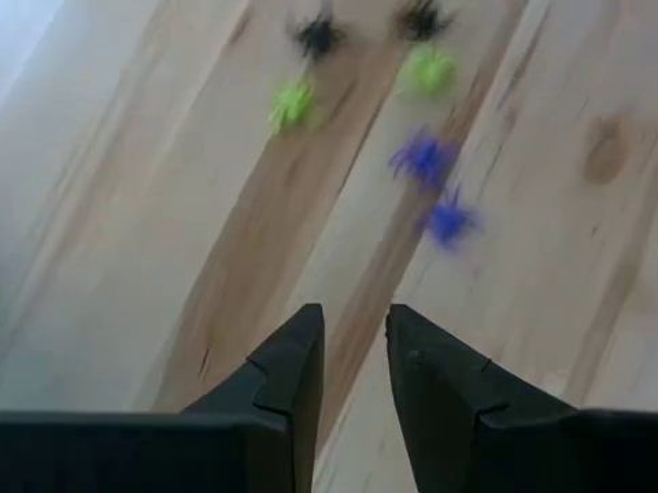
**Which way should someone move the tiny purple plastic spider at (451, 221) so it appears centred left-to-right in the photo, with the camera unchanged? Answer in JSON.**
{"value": "left"}

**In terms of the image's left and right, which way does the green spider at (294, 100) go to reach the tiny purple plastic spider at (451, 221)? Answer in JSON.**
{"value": "right"}

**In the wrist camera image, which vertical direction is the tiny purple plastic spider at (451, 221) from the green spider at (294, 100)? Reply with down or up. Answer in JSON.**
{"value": "down"}

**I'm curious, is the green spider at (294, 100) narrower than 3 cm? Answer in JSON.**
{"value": true}

